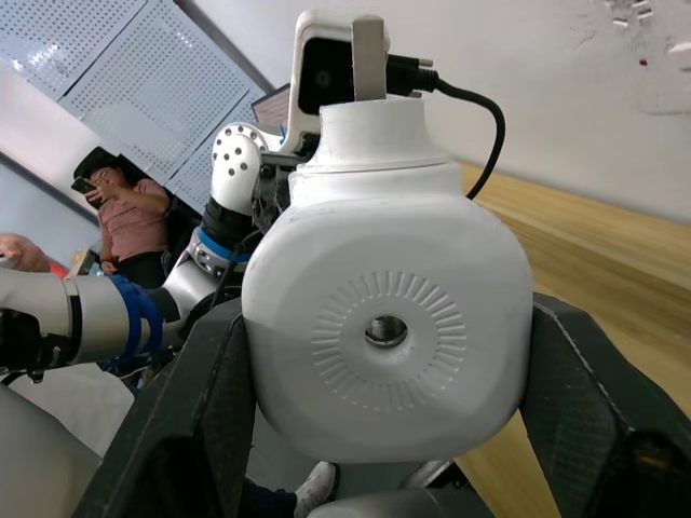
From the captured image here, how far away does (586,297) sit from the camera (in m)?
0.386

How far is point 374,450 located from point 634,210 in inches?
16.93

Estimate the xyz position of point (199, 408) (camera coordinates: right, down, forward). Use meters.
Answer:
(-0.022, 0.021, 0.060)

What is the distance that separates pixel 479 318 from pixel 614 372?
0.076 feet

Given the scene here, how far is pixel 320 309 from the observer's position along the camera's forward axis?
0.079 m

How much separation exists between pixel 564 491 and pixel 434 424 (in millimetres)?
25

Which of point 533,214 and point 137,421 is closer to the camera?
point 137,421

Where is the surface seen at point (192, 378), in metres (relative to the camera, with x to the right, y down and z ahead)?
(-0.025, 0.018, 0.066)

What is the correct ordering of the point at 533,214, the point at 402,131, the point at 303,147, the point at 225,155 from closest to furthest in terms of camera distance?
the point at 402,131, the point at 303,147, the point at 225,155, the point at 533,214

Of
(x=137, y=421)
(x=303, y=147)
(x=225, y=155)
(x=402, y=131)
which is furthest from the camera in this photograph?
(x=225, y=155)

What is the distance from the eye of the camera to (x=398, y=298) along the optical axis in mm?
79

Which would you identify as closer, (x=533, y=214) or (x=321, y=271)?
(x=321, y=271)

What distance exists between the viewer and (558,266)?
423 millimetres

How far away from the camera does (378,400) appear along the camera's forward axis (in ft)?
0.278

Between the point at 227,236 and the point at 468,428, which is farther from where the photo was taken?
the point at 227,236

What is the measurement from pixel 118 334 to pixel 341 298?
290mm

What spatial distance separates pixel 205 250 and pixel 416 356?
29.2 cm

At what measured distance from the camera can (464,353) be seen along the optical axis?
8.2cm

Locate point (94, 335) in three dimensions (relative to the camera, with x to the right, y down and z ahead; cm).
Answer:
(-18.3, 5.1, 29.5)

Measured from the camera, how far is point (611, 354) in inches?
2.66

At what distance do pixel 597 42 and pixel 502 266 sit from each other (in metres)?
0.316

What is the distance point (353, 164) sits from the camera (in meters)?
0.082

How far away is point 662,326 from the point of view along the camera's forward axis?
33.2cm
